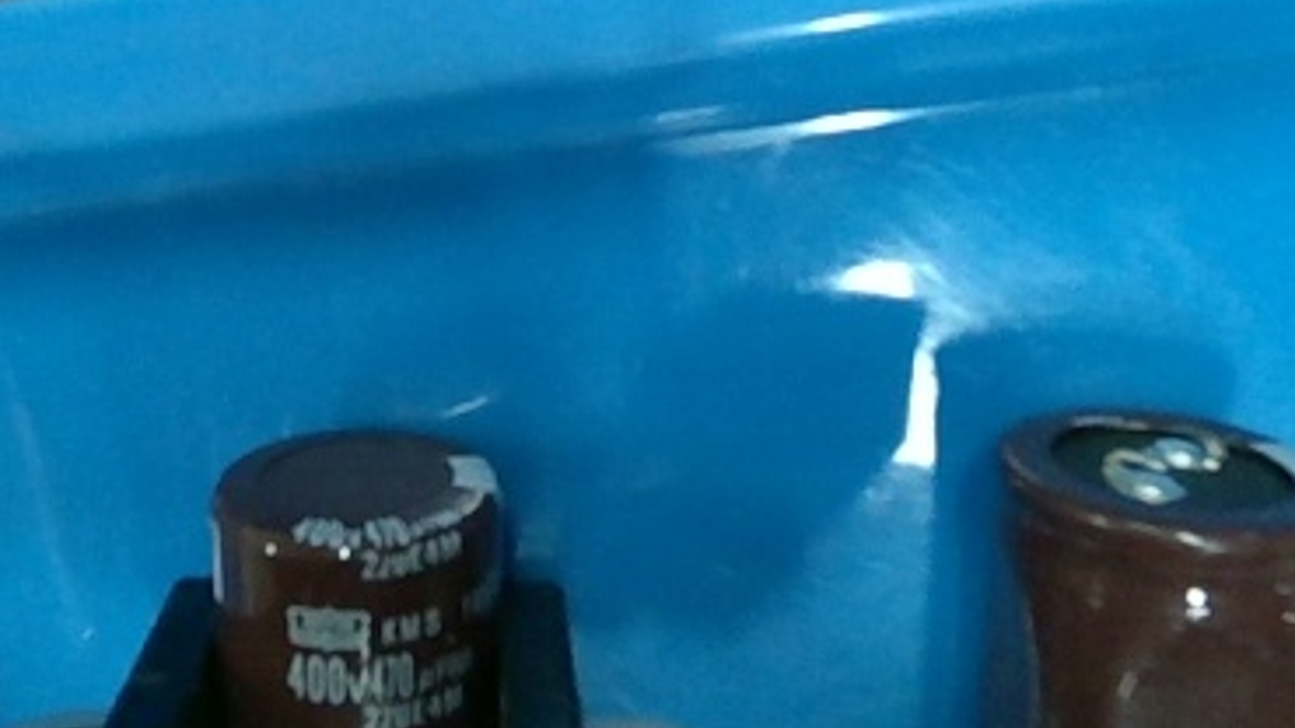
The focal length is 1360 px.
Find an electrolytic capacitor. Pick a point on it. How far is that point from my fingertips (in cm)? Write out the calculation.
Where the fingertips would meet: at (363, 706), depth: about 16.4 cm
Electrolytic capacitor: at (362, 638), depth: about 13.0 cm
Ahead = object depth - fingertip depth = 13.0 - 16.4 = -3.4 cm
Right of the fingertips: about 0.2 cm
Down from the fingertips: about -1.9 cm
Distance = sqrt(ahead^2 + right^2 + down^2) = sqrt((-3.4)^2 + 0.2^2 + (-1.9)^2) = 3.9 cm
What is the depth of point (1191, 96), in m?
0.135
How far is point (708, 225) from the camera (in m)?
0.145
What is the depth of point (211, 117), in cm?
11.8
